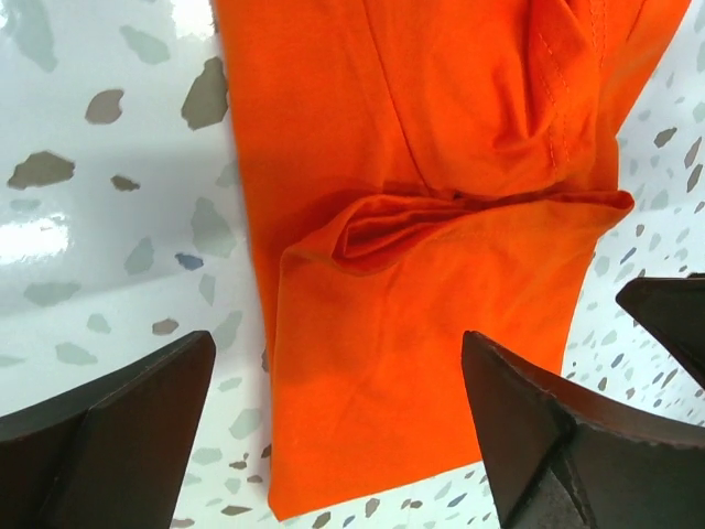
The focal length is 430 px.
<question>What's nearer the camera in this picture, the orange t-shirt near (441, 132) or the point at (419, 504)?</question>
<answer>The orange t-shirt near (441, 132)</answer>
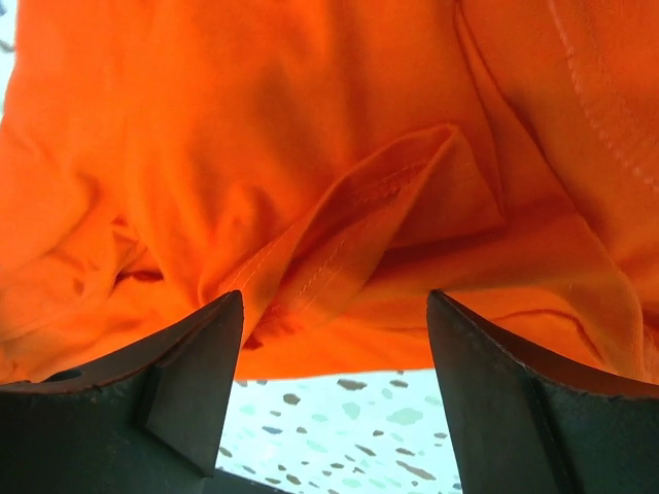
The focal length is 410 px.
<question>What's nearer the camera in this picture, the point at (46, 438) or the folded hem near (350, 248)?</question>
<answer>The point at (46, 438)</answer>
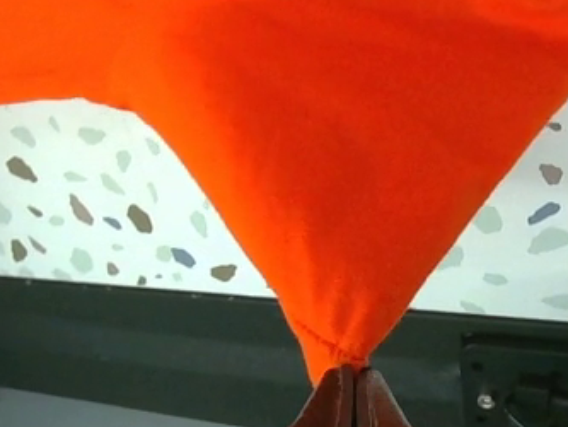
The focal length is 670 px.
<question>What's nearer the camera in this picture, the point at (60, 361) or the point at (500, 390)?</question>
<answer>The point at (500, 390)</answer>
